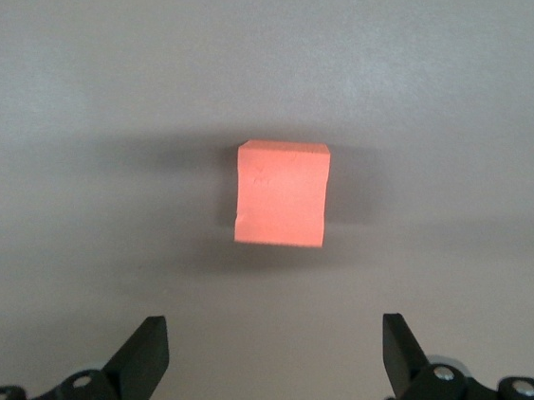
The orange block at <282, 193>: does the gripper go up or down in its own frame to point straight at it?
It's up in the gripper's frame.
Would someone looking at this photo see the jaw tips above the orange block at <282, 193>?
No.
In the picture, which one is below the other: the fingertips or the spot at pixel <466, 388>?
The spot at pixel <466, 388> appears below the fingertips in the picture.
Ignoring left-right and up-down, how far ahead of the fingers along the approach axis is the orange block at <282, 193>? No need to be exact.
Around 9 cm forward.
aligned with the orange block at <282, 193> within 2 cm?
No.
